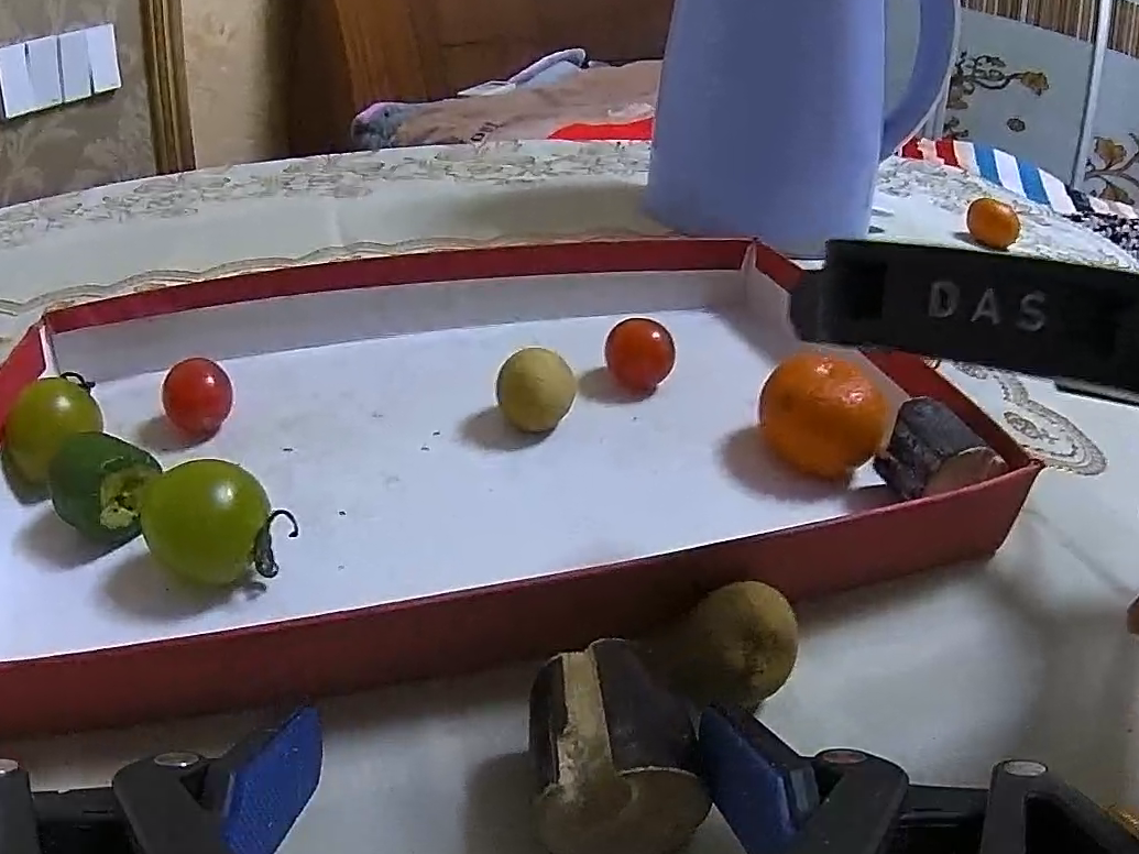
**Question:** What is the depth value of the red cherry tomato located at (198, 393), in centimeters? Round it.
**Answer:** The distance from the camera to the red cherry tomato located at (198, 393) is 26 centimeters.

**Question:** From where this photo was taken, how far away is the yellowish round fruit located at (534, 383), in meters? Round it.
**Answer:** The camera is separated from the yellowish round fruit located at (534, 383) by 0.27 meters.

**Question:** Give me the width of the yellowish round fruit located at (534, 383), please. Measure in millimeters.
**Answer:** The yellowish round fruit located at (534, 383) has a width of 26 millimeters.

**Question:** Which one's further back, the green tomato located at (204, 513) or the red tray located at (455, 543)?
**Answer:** Comparing how far the green tomato located at (204, 513) and the red tray located at (455, 543) are from the camera, the farther is the red tray.

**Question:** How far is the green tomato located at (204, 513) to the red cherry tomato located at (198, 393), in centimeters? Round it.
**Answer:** In the real scene, the green tomato located at (204, 513) and the red cherry tomato located at (198, 393) are separated by 8 centimeters, point to point.

